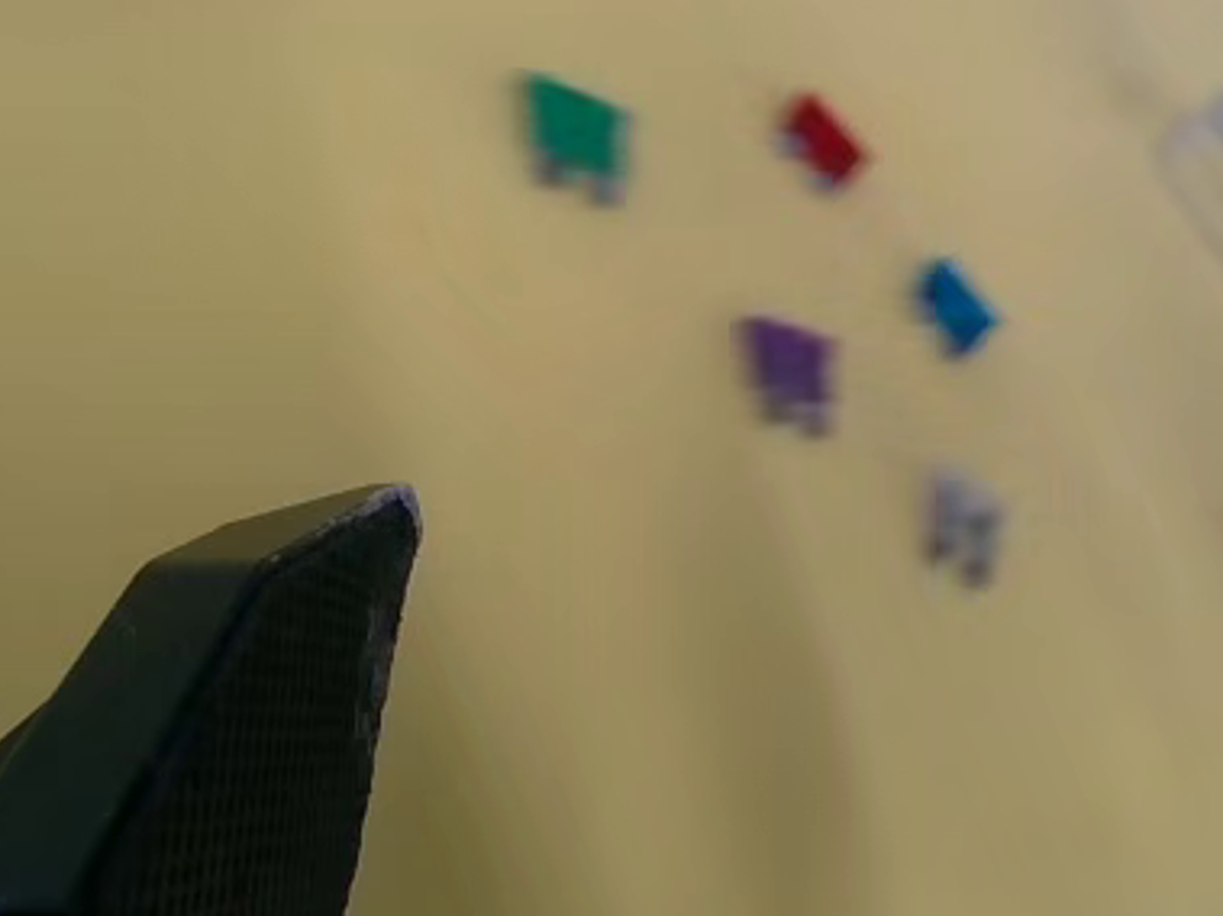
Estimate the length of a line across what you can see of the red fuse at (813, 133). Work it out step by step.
True span: about 1.9 cm
Opposite edges: (788, 108), (854, 174)
Span in the image = sqrt((854 - 788)^2 + (174 - 108)^2) = 93 px
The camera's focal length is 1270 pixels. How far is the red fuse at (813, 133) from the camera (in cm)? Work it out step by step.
Distance from the camera = focal length * true span / span in the image = 1270 * 1.9 / 93 = 25.9 cm
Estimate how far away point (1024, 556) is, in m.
0.242
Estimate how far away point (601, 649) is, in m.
0.164
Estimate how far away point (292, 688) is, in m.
0.075
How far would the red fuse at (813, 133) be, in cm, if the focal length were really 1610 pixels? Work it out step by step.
Distance from the camera = focal length * true span / span in the image = 1610 * 1.9 / 93 = 32.9 cm
